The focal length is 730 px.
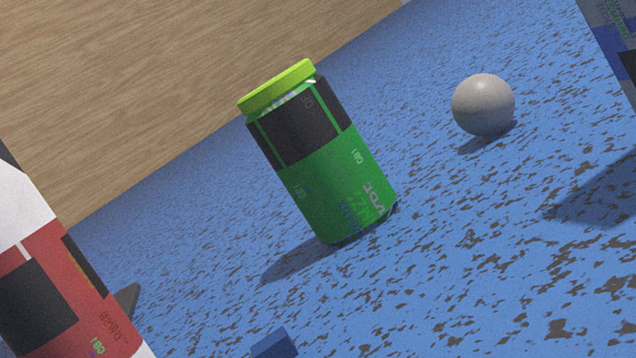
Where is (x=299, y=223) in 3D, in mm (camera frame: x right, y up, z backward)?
(-20, -48, -791)

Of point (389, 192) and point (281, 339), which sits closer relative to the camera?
point (281, 339)

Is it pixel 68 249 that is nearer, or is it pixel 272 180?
pixel 68 249

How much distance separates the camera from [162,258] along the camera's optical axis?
112.0cm

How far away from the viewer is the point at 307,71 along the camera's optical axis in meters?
0.599

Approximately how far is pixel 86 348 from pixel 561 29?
0.721 m

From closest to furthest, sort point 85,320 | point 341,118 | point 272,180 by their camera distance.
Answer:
1. point 85,320
2. point 341,118
3. point 272,180

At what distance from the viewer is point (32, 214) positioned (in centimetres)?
49.4

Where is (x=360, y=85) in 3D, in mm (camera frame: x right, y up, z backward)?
(106, 234, -1822)

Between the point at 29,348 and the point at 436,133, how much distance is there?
1.579 feet

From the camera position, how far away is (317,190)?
60.0 cm

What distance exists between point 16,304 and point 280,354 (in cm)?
18.1

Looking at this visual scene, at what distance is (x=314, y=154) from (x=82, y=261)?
19.6 centimetres

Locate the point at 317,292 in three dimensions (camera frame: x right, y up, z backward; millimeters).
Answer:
(0, -85, -543)

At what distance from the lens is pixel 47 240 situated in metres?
0.496

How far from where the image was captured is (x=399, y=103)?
1172 mm

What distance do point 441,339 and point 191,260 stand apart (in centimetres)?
64.2

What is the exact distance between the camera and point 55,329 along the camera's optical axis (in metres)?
0.487

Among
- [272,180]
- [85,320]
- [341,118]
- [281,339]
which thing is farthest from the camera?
[272,180]

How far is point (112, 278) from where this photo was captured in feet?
4.063

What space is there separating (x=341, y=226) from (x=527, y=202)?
183mm

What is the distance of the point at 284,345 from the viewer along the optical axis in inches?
17.79

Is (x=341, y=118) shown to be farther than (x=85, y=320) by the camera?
Yes
